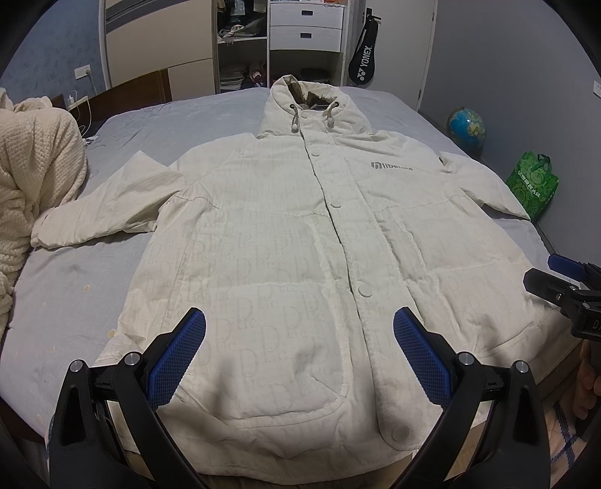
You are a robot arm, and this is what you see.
Operator: Compute the depth of the bed at (210,113) in camera coordinates. [cm] A rough figure will do.
Robot: Approx. 68 cm
Operator: How much distance separates the camera from the white hooded coat at (300,240) (cm)? A rough figure will do.
Robot: Approx. 26 cm
Operator: Tell me by how much pixel (373,312) is farther from the camera than pixel (364,427). [cm] A rough figure will do.
Robot: Approx. 7 cm
Operator: Could you check which is nearer to the camera, pixel (222,236) or pixel (306,76)?
Robot: Pixel (222,236)
Operator: What depth would a depth sensor at the camera report for pixel (458,104) (cm)? A rough figure will do.
Robot: Approx. 142 cm
Operator: How far back from the lens is pixel (496,237) (cm)? A rough figure will do.
Robot: Approx. 26 cm
Operator: Estimate the true distance between the bed at (210,113) and the white hooded coat at (300,240). [cm] A rough figure will do.
Robot: Approx. 71 cm
Operator: What is the Euclidean distance between pixel (373,312) and pixel (364,427) (cm)? A rough figure will do.
Robot: Approx. 11 cm
